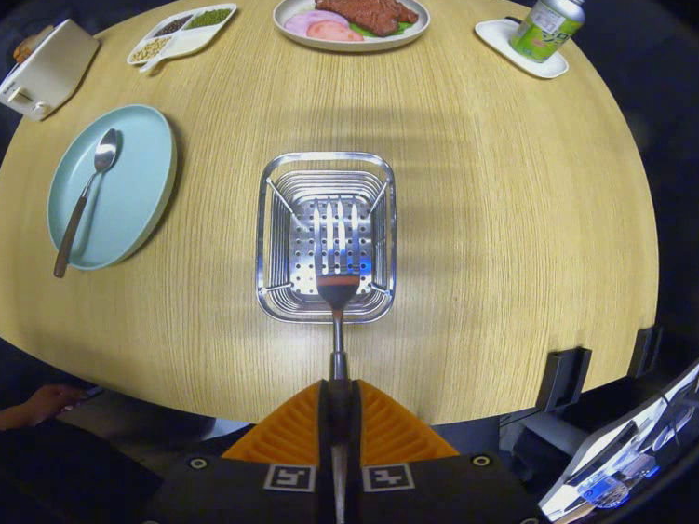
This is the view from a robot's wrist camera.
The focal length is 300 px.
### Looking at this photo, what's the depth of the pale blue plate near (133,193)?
approx. 10.0 inches

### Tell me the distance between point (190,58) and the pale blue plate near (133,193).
approx. 8.9 inches

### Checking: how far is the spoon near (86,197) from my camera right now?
approx. 9.6 inches

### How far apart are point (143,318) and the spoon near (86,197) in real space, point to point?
approx. 6.9 inches

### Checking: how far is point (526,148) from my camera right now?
approx. 10.4 inches

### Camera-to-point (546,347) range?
approx. 10.2 inches

